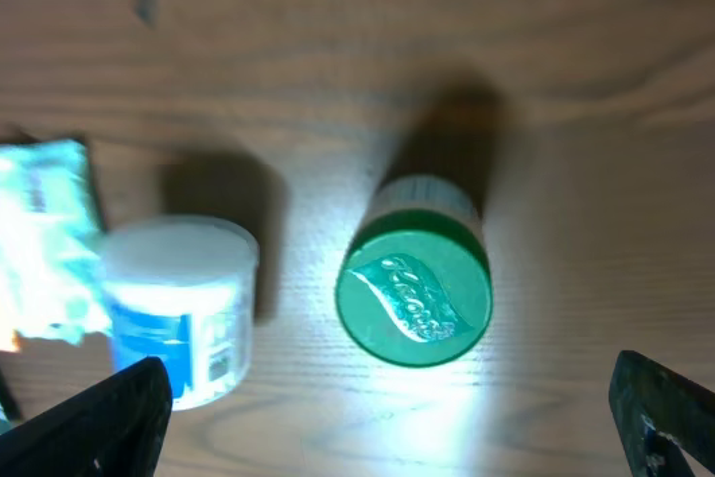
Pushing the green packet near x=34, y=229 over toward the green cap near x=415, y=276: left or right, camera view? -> right
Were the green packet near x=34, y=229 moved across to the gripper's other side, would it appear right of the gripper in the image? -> yes
